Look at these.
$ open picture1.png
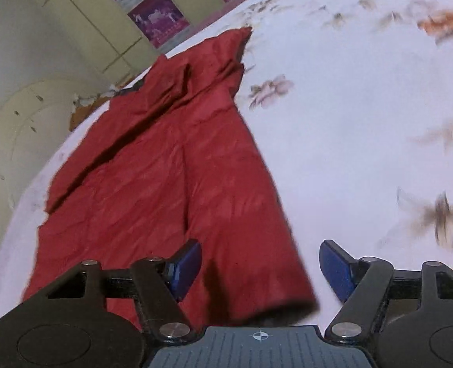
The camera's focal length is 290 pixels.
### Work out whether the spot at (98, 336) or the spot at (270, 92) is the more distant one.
spot at (270, 92)

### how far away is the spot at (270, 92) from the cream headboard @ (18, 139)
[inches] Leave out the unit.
66.3

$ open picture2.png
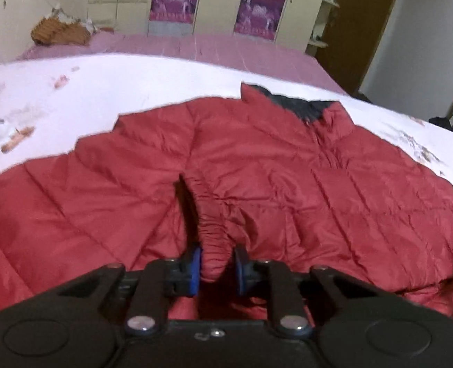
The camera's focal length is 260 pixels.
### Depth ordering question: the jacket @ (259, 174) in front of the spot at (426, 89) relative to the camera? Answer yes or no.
yes

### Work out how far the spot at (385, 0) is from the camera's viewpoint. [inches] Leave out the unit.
80.7

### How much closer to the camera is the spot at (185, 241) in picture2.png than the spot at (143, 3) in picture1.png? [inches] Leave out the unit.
77.4

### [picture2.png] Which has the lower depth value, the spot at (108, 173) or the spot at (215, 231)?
spot at (215, 231)

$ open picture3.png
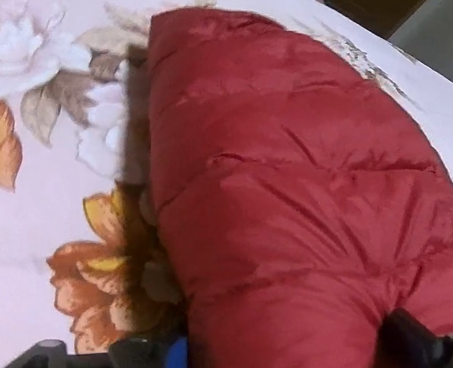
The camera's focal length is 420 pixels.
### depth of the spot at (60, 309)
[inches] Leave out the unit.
5.5

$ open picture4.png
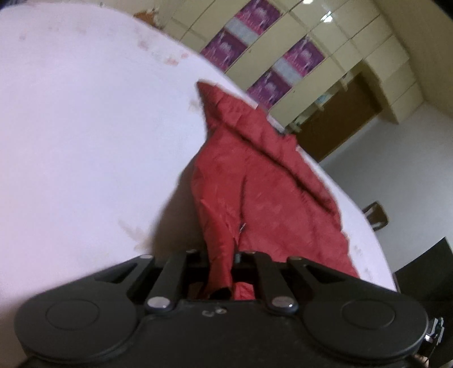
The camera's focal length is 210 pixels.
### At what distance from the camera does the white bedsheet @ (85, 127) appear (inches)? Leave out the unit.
6.5

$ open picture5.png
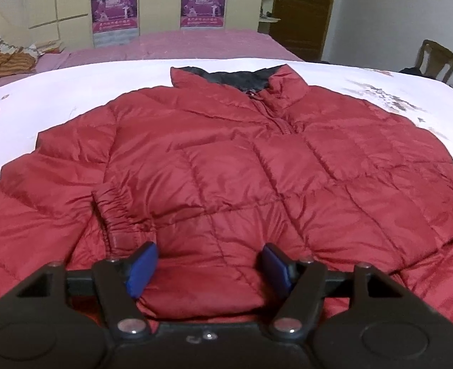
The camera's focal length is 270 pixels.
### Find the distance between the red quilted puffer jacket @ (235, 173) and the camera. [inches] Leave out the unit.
7.5

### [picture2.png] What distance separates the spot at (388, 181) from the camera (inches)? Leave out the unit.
10.9

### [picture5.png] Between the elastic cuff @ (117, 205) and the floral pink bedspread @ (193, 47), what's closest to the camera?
elastic cuff

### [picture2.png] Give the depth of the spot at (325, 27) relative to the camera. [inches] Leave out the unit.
93.2

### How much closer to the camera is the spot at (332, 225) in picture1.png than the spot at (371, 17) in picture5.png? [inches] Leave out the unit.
77.7

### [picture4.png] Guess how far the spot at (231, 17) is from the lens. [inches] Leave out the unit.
68.8

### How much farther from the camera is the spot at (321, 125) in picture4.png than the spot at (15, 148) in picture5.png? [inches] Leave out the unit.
109.8

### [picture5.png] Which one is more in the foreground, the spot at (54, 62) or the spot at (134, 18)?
spot at (54, 62)

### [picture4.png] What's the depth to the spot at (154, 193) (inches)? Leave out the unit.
7.3

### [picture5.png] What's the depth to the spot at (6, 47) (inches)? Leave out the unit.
39.8

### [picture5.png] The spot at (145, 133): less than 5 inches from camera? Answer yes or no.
no

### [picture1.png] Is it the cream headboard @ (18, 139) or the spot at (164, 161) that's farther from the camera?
cream headboard @ (18, 139)

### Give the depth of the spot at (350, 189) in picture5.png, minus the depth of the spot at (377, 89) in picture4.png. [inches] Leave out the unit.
-79.2

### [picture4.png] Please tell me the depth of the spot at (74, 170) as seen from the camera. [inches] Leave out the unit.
5.6

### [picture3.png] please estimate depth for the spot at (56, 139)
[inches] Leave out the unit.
7.4

